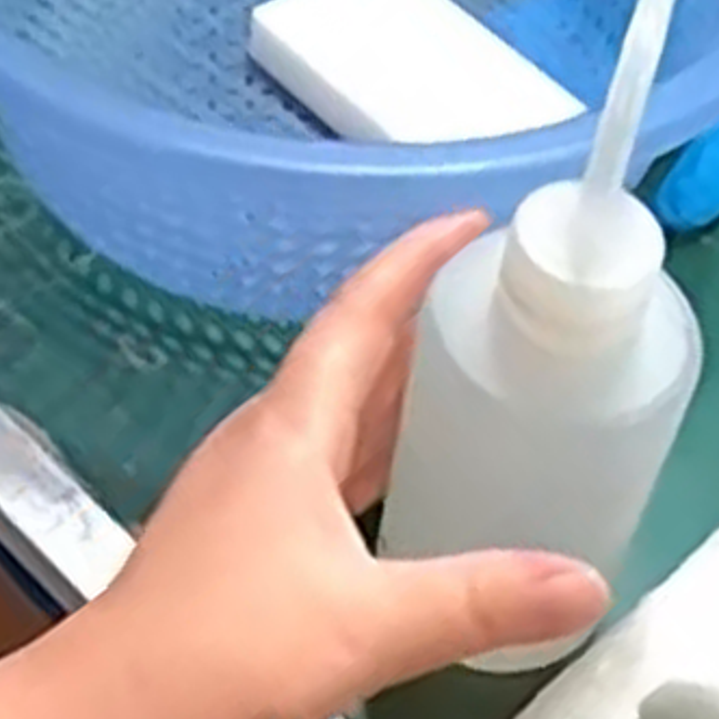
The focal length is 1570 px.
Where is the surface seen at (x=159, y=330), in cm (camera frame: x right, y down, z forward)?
(-5.9, -0.9, 45.9)

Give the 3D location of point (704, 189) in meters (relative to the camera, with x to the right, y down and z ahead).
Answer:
(0.111, -0.055, 0.501)

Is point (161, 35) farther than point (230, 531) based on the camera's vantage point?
Yes

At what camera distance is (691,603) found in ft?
1.255

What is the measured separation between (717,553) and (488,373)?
98 mm

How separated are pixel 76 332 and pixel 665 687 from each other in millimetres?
197

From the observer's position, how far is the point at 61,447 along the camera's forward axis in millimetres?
432

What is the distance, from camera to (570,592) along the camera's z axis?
1.079 ft

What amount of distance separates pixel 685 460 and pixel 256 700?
7.47 inches

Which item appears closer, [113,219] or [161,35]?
[113,219]

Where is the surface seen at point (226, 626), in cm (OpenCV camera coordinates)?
(-2.7, 5.4, 31.8)

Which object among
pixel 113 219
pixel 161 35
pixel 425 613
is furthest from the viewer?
pixel 161 35

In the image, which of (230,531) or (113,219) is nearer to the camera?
(230,531)

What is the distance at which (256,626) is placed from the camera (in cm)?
31.8

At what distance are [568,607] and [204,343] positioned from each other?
6.51 inches

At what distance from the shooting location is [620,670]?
1.204 ft

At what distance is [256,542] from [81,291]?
0.550ft

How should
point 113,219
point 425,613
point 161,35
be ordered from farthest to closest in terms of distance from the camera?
point 161,35
point 113,219
point 425,613

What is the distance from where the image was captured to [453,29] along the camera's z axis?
553mm

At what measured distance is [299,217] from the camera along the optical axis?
1.310 ft

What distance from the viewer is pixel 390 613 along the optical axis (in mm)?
321

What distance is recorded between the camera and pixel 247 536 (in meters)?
0.325

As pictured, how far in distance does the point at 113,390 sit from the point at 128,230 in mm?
47
